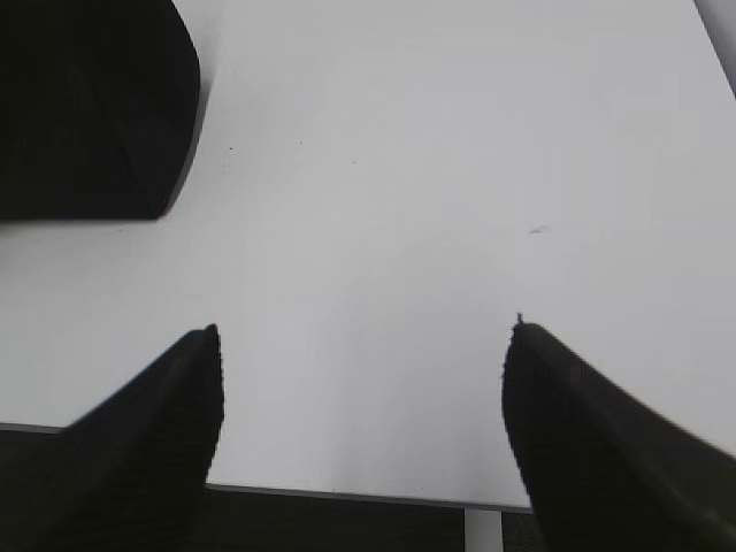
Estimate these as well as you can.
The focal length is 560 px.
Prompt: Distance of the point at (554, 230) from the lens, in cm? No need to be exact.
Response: 39cm.

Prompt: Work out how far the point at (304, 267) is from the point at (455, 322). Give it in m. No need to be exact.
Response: 0.11m.

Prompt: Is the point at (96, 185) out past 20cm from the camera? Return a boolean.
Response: True

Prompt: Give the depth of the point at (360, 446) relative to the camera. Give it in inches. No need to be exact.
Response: 13in.

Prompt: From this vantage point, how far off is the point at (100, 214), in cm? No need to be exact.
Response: 39cm.

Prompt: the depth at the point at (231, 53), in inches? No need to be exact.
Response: 19in.

